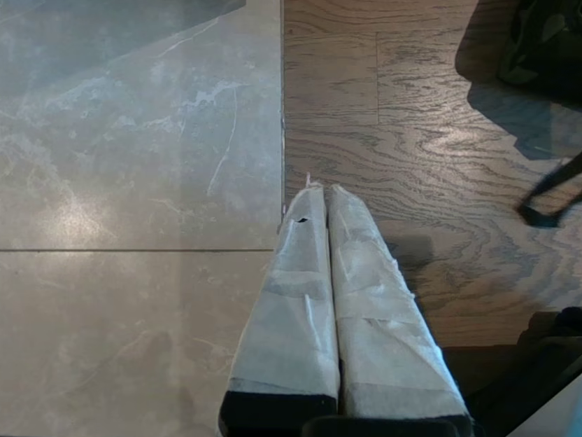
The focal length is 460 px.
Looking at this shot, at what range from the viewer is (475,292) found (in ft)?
1.975

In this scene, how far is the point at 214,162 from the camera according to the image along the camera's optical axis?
62.1cm

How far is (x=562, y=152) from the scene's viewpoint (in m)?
0.601

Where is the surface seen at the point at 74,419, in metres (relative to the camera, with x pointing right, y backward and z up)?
(-0.298, -0.613, -0.278)

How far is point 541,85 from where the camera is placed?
23.20 inches

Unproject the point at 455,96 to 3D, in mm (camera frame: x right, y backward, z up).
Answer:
(222, -610, 164)

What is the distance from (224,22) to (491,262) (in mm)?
489

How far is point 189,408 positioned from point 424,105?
1.690ft

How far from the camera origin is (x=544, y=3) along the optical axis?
535 millimetres

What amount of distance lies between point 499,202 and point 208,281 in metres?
0.403

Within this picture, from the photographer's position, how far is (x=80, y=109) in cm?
63.2

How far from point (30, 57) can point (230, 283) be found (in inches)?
17.07

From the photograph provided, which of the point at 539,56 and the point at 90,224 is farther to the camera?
the point at 90,224

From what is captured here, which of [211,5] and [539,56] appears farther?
[211,5]

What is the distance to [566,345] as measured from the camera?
38.0 centimetres

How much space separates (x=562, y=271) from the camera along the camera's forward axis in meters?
0.597

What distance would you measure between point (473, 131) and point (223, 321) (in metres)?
0.421

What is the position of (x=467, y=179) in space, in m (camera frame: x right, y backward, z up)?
(0.237, -0.606, 0.052)

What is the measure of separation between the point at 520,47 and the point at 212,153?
1.386 ft

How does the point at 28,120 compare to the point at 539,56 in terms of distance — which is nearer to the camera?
the point at 539,56

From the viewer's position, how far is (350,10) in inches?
24.46
